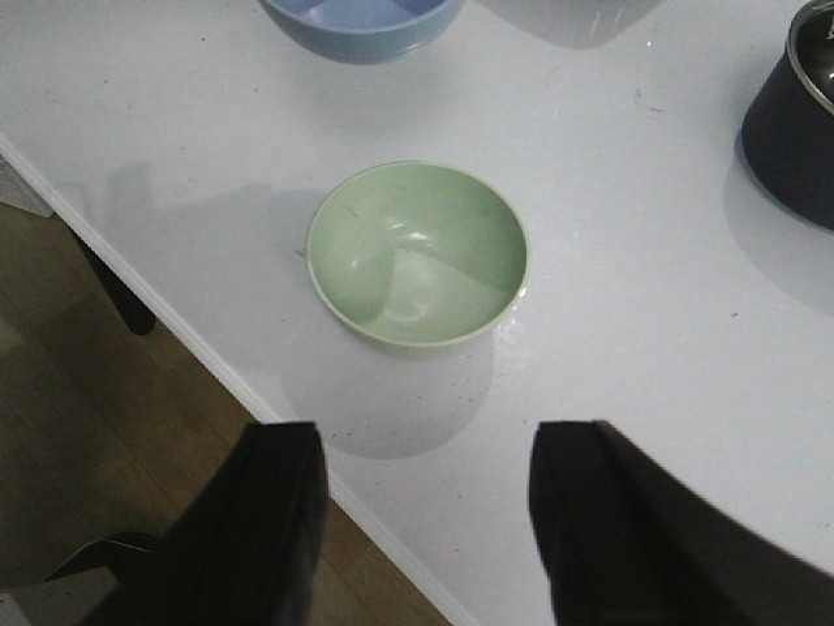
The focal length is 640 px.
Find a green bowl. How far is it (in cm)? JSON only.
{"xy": [418, 248], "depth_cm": 42.6}
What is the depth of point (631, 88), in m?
0.543
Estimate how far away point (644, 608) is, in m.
0.073
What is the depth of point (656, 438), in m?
0.390
